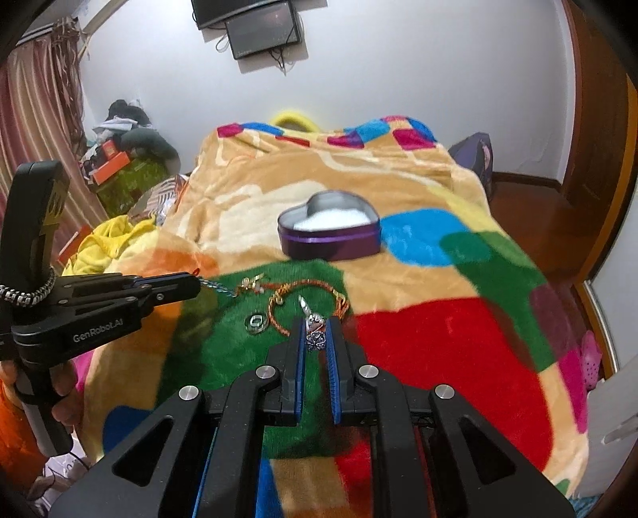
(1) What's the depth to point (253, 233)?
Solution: 30.4 centimetres
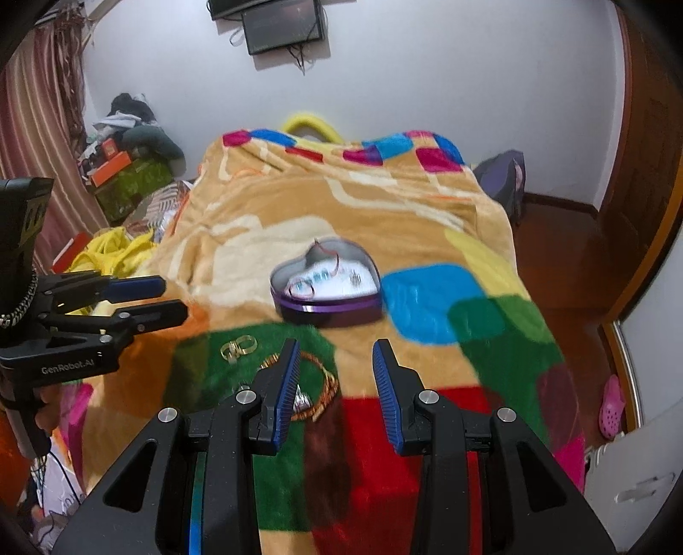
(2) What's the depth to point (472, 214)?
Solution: 42.8 centimetres
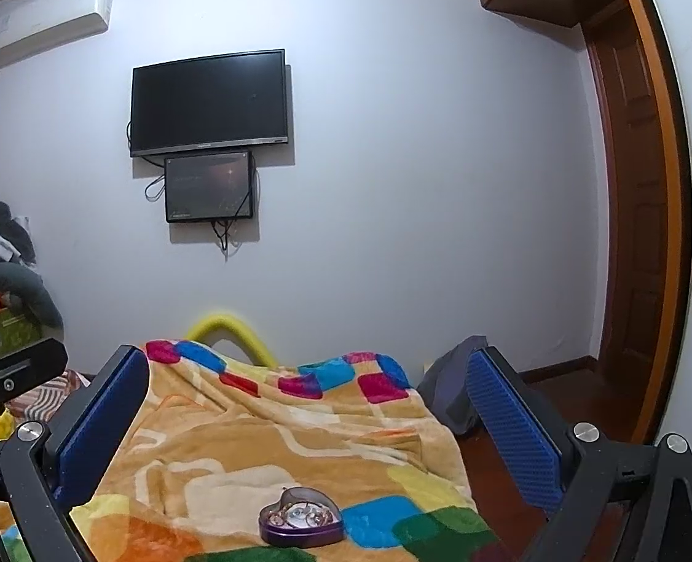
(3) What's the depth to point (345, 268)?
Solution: 168.8 centimetres
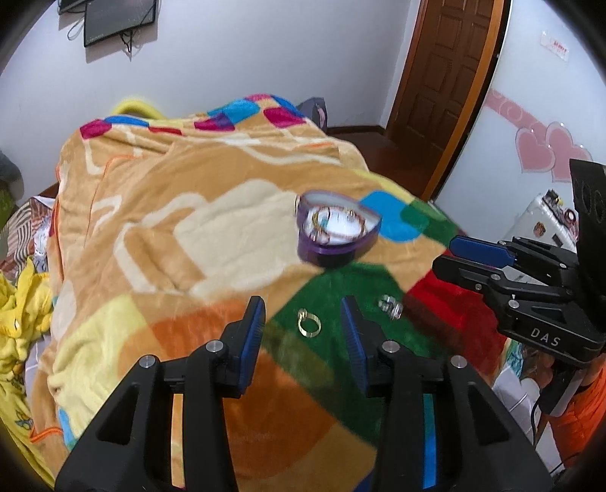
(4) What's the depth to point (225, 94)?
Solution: 113.1 centimetres
